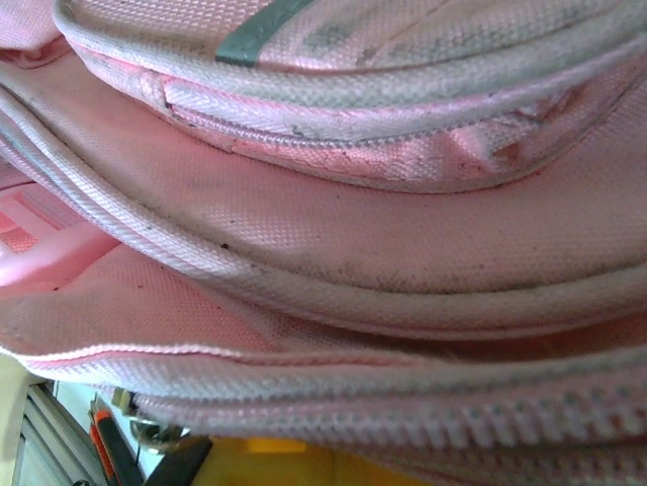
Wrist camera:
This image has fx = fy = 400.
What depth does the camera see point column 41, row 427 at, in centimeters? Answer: 52.6 cm
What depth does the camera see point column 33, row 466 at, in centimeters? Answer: 53.1 cm
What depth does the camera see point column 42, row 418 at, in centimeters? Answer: 52.6 cm
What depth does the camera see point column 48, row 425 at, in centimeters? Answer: 51.6 cm
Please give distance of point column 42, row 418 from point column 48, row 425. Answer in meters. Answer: 0.018 m
